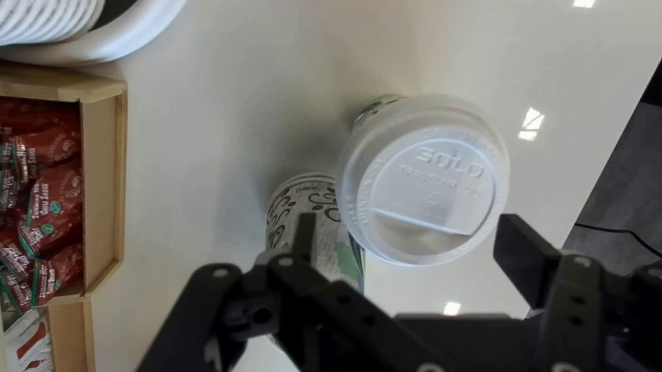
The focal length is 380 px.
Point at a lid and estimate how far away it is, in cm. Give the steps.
Location: (423, 181)
Endpoints: (336, 180), (509, 180)
Size in the image = 509 − 336 = 173 px
True size ≈ 8.3 cm
Depth = focal length × true size ÷ size in the image = 380 × 8.3 ÷ 173 = 18.2 cm
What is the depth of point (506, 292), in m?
0.365
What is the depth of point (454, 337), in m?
0.088
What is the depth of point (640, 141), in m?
1.203
